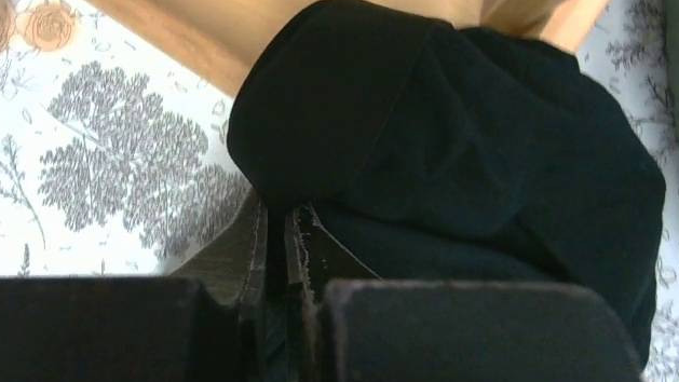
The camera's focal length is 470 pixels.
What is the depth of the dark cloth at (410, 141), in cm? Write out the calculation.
Real size ~ 15.2 cm
Edges: (243, 85), (661, 227)
Apparent size = sqrt((661 - 243)**2 + (227 - 85)**2) = 441 px
Distance from the camera = focal length * real size / apparent size = 470 * 15.2 / 441 = 16.2 cm
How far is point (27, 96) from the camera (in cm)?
25.5
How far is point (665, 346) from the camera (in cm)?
21.7
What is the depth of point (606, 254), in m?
0.156
